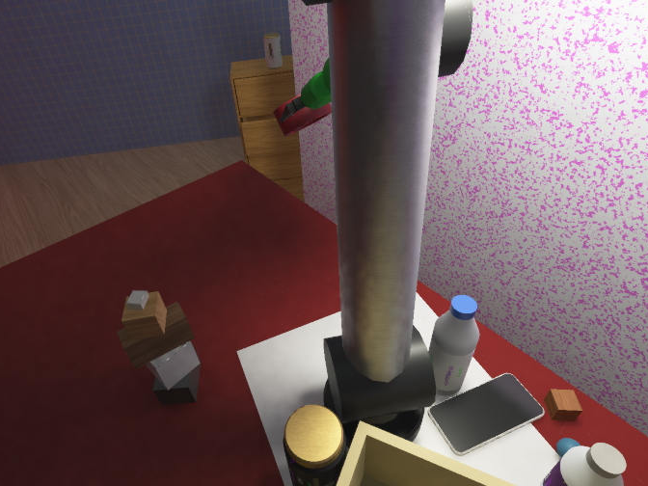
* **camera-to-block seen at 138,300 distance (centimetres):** 51
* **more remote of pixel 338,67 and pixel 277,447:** pixel 277,447
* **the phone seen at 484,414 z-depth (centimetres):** 59
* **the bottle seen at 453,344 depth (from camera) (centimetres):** 54
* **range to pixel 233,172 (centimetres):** 112
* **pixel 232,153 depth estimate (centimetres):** 285
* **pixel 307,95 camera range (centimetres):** 59
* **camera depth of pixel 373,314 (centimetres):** 43
